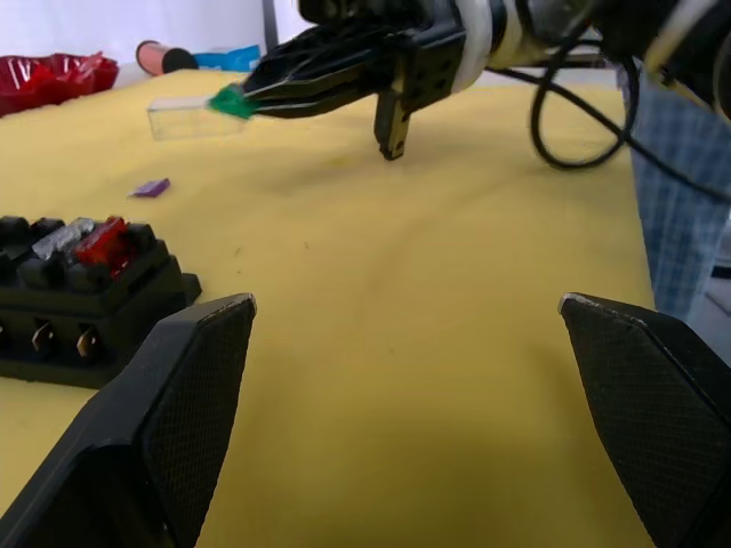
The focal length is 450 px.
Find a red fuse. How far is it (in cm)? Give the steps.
Position in the image: (105, 246)
Endpoints: (93, 232), (126, 265)
Size in the image = sqrt((126 - 93)**2 + (265 - 232)**2) = 47 px
Real size ~ 1.3 cm
Depth = focal length * real size / size in the image = 450 * 1.3 / 47 = 12.4 cm
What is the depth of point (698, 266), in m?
0.850
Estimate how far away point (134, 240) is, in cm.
13.9
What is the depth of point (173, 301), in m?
0.152
